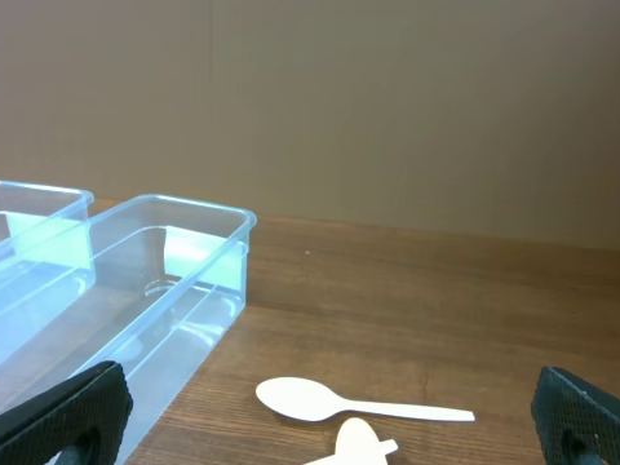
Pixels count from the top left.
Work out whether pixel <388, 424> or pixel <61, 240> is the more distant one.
pixel <61, 240>
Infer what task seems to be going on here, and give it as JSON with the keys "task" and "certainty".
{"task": "sorting white utensils into clear bins", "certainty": "likely"}
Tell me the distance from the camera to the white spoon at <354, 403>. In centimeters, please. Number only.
31.9
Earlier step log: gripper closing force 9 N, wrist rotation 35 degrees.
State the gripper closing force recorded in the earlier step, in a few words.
9 N
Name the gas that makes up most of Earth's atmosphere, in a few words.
Nitrogen
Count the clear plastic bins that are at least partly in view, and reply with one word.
Two
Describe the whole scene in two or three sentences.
Clear plastic bins sit on the left of a brown wood-grain surface, in front of a plain tan backdrop. A white spoon lies near the middle, with more white utensils partly visible at the bottom edge. Dark, textured gripper fingertips show in the lower corners.
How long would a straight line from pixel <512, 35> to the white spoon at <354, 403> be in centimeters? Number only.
46.2
